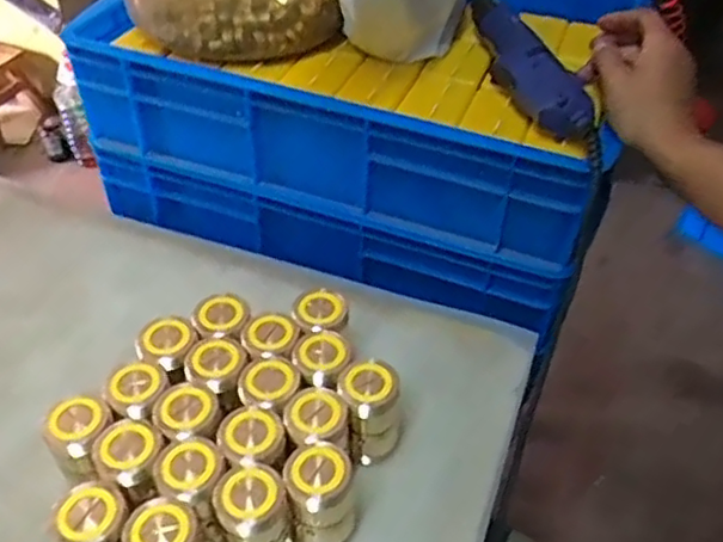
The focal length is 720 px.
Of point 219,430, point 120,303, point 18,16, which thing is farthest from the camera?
point 18,16

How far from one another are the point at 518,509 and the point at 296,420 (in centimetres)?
103.1

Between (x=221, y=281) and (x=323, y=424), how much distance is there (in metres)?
0.22

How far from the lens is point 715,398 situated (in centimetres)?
151.0

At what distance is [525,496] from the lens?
4.519 feet

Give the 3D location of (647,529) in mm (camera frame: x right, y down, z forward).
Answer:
(544, 492, 1373)

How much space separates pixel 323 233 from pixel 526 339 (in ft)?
0.69

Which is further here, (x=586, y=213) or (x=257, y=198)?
(x=257, y=198)

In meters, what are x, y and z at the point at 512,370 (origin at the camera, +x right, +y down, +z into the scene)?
(0.125, 0.083, 0.599)

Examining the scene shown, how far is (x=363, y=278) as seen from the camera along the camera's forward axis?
69.7cm

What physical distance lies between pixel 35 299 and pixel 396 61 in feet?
1.24

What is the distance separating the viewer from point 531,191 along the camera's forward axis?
55.6cm

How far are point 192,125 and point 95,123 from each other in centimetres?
11.4

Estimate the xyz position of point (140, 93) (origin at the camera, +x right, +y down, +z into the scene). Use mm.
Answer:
(-197, -158, 646)

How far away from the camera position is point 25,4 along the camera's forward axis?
2.09 meters

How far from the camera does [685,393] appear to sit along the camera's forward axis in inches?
59.25

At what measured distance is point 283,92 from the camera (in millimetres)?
584

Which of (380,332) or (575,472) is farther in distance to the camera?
(575,472)

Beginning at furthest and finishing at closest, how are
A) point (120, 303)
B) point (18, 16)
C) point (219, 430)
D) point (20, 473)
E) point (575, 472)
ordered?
1. point (18, 16)
2. point (575, 472)
3. point (120, 303)
4. point (20, 473)
5. point (219, 430)

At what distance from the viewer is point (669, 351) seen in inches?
66.07

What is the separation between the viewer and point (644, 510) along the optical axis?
138.5 centimetres

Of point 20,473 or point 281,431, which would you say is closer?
point 281,431

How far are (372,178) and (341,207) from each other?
0.05 metres
